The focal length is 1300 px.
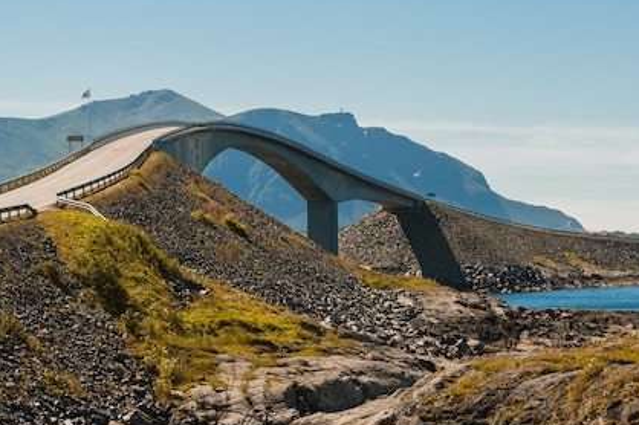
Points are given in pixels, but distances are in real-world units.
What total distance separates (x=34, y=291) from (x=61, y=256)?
767cm

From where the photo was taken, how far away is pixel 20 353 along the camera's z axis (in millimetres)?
61462

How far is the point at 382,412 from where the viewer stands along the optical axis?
57409 millimetres

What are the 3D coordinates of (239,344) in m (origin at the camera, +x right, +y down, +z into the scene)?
(-4.51, 7.43, 73.27)

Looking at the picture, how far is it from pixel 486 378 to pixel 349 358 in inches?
585

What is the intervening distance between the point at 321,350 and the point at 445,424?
19.9 m

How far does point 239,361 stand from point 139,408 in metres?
9.40

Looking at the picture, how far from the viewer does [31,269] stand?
73.9 m

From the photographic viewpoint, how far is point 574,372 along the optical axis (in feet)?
183

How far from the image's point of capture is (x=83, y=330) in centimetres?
6876

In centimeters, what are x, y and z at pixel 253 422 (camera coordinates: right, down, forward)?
(-306, 969, 6013)

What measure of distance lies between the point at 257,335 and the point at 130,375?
38.1ft

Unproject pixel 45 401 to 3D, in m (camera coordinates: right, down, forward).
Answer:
(-12.05, 8.29, 57.49)

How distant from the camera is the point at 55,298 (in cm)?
7180

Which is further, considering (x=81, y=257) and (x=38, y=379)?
(x=81, y=257)

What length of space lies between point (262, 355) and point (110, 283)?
37.6 ft

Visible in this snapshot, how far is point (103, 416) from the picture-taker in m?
58.3

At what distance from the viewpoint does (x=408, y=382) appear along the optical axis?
6862cm

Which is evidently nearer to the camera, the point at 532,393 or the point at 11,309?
the point at 532,393

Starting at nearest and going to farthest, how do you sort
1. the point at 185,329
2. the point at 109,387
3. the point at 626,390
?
1. the point at 626,390
2. the point at 109,387
3. the point at 185,329

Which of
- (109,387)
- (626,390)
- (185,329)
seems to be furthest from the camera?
(185,329)

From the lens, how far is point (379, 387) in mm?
66281
